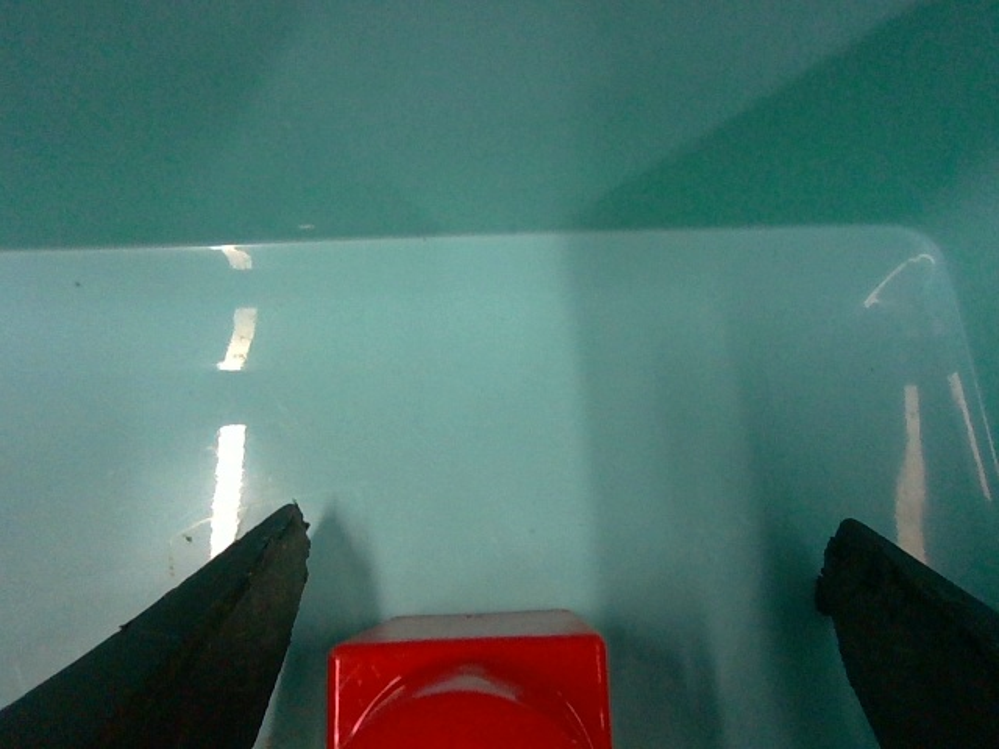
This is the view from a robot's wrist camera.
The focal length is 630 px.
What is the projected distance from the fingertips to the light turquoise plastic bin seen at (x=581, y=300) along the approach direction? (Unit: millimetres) 36
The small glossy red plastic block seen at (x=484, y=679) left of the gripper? yes
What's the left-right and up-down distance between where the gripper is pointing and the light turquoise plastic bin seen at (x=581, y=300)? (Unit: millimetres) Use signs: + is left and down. (-4, -25)
